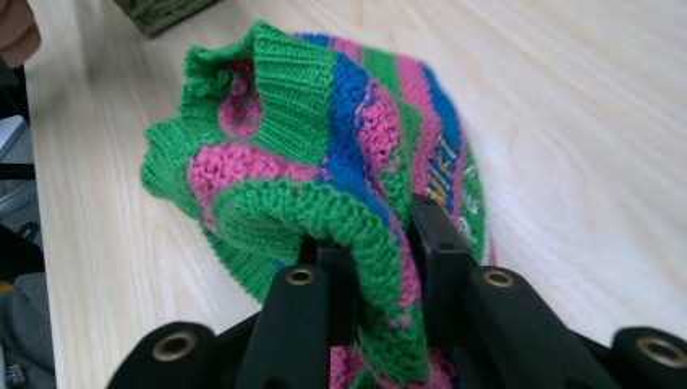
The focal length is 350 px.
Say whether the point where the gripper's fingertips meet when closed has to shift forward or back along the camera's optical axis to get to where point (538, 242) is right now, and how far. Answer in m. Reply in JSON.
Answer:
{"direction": "forward", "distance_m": 0.034}

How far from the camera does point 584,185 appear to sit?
6.00 inches

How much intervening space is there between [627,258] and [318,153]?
132 millimetres

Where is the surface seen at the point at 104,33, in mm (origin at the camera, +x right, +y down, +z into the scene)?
(-203, -137, 298)

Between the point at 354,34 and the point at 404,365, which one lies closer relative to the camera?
the point at 404,365

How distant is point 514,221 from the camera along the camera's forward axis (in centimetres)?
15.2

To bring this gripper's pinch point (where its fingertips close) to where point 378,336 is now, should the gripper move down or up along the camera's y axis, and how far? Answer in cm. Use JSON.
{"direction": "down", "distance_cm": 2.4}

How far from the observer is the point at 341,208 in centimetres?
7.0

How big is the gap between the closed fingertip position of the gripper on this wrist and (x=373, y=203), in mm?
38

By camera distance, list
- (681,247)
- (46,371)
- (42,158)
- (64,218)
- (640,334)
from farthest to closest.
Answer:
(46,371) → (42,158) → (64,218) → (681,247) → (640,334)

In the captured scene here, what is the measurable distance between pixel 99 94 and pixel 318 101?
257mm

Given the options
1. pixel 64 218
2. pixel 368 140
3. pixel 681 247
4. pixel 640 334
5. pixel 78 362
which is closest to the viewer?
pixel 640 334

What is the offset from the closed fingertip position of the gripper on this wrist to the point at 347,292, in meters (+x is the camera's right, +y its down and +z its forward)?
(-0.008, 0.014, -0.037)

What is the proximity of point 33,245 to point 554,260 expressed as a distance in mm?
569

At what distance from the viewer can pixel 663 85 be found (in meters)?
0.164

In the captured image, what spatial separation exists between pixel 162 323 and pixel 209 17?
0.742 ft

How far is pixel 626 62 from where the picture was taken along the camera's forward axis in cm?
17.3

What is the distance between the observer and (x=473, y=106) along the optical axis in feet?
0.599

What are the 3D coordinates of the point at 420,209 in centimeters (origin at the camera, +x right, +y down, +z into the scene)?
(2.0, 0.4, 9.0)

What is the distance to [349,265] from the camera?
0.244 feet

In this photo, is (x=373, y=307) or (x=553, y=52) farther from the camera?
(x=553, y=52)

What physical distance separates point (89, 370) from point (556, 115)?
0.836 feet

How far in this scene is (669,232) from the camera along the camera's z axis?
137mm

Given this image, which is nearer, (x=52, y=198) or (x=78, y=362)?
(x=78, y=362)

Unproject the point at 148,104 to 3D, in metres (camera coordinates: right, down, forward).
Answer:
(-0.135, -0.062, 0.243)

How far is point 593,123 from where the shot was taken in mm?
163

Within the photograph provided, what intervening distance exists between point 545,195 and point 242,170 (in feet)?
0.446
